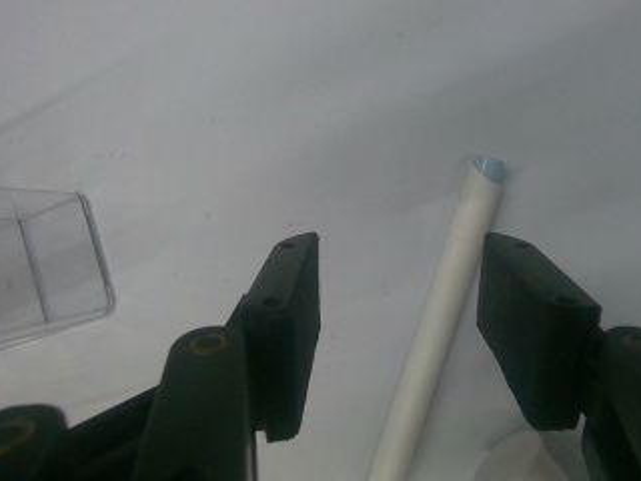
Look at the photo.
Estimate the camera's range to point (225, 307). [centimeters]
About 18.3 cm
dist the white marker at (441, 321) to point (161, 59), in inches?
About 6.3 in
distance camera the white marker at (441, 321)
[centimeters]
About 14.8 cm
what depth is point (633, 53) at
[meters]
About 0.123 m
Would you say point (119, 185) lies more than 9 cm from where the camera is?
Yes
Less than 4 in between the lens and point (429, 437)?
No
